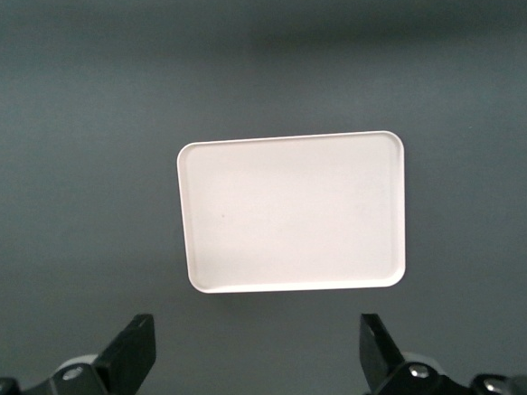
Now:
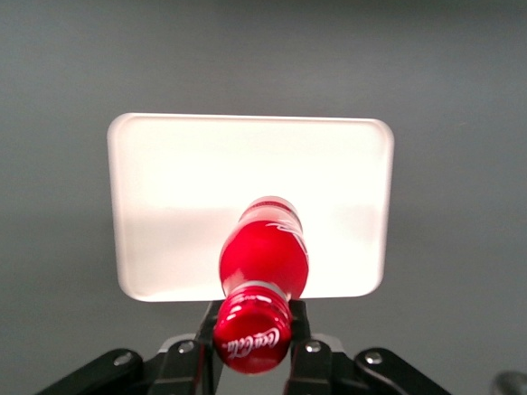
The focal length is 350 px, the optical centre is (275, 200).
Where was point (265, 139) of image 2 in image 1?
[295, 156]
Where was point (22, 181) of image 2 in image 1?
[118, 202]
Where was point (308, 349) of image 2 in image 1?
on the gripper
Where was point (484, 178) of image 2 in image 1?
[497, 173]
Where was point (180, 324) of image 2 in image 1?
[237, 313]
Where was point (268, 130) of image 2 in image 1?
[297, 149]
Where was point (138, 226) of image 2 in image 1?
[201, 232]
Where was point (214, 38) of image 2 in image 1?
[250, 83]
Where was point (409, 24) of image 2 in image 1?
[408, 50]
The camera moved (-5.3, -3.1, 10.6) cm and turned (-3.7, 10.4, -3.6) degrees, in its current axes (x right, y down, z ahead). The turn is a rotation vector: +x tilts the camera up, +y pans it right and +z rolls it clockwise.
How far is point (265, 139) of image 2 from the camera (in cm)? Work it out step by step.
Same point in image 1: (295, 156)
Lens distortion: small
With the camera's turn undone = (295, 156) rotated by (3.7, -10.4, 3.6) degrees = (235, 132)
Shift in x = 235 - 265 = -30 px
Pixels from centre = 235 - 275 = -40 px
Depth = (focal length * move right - pixels from centre * move ahead) / shift = (350 * (-5.3) - (-40) * 10.6) / (-30) = (-1855 - (-424)) / (-30) = -1431 / (-30) = 47.7 cm
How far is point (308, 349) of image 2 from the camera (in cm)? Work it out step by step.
Same point in image 1: it moves with the camera, so can't triangulate
Estimated depth ≈ 10.8 cm
